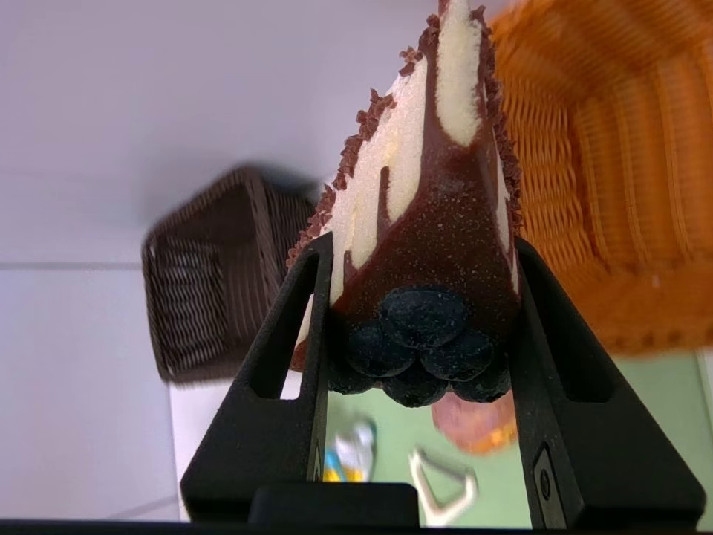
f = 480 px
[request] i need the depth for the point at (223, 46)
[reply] Roughly 28.5 centimetres from the viewpoint.
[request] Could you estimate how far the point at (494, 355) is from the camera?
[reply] Around 9.3 centimetres.
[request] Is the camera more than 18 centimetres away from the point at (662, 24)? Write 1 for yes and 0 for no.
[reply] 1
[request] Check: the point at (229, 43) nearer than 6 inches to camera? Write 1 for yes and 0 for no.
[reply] 0
